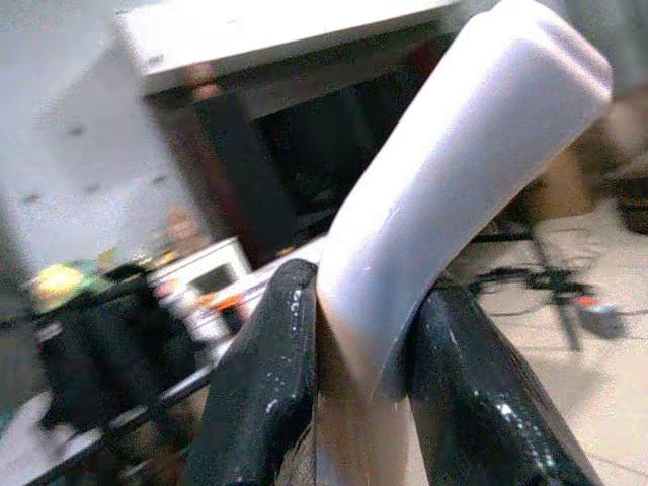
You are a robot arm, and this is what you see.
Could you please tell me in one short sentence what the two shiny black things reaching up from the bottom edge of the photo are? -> They are the fingers of the gripper.
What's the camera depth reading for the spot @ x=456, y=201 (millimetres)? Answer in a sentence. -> Seen from the camera, the spot @ x=456, y=201 lies at a depth of 69mm.
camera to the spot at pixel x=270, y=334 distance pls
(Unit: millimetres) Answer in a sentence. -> From the lens, the spot at pixel x=270, y=334 is about 63mm away.
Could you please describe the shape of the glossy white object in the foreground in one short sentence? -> It is long and smooth, with a bend partway along it.
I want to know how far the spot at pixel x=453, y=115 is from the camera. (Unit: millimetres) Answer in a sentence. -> The spot at pixel x=453, y=115 lies at roughly 64mm from the camera.
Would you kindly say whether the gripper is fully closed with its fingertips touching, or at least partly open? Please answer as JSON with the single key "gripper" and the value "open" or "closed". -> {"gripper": "open"}
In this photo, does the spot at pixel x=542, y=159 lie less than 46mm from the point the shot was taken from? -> no
